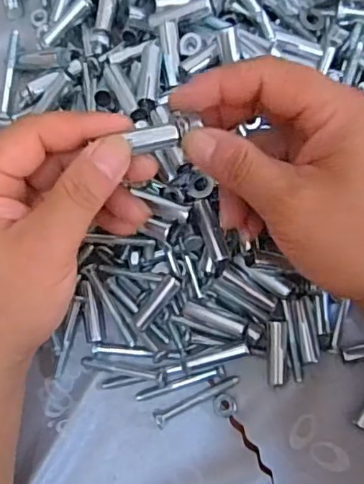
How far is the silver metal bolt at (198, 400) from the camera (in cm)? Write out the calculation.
Edges: (155, 422), (237, 376)
Real size ≈ 5.7 cm
Size in the image = √((237 − 155)² + (422 − 376)²) = 94 px
Focal length ≈ 560 px
Distance from the camera = focal length × real size / size in the image = 560 × 5.7 / 94 = 34.0 cm
